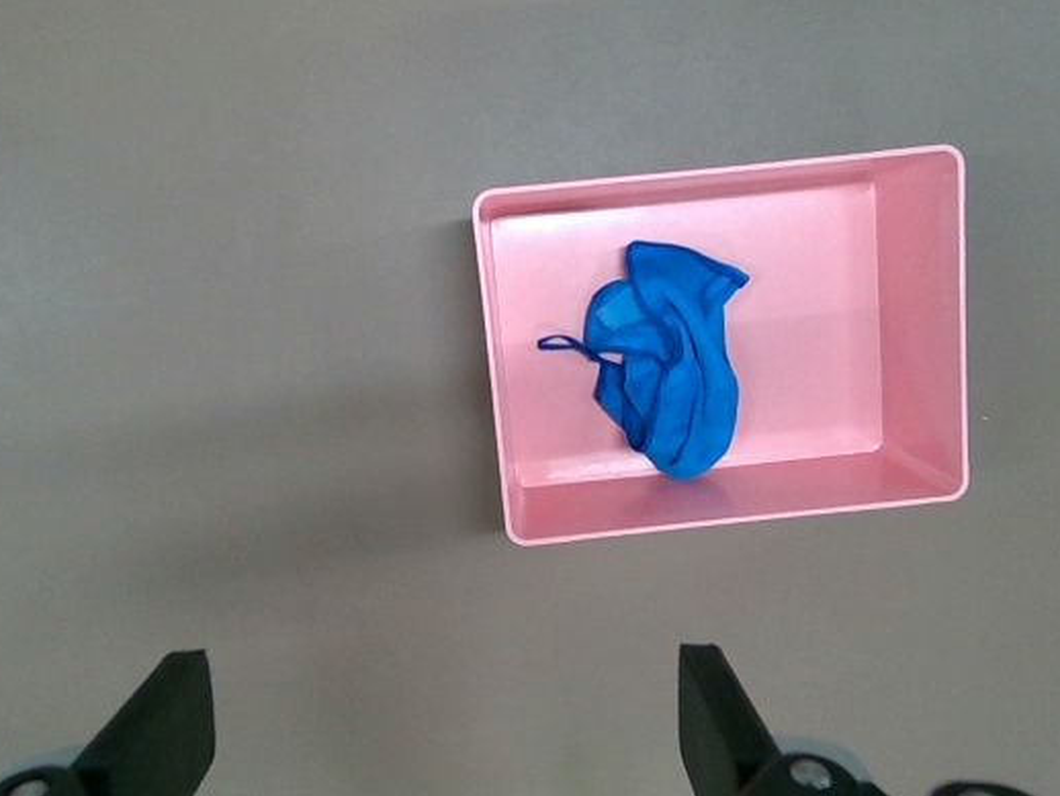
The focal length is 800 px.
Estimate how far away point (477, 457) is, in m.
0.637
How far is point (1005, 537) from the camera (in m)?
0.652
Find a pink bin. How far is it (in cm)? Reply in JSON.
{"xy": [923, 332], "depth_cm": 56.2}
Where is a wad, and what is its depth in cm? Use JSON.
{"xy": [676, 361], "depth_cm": 58.9}
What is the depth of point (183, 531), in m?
0.644
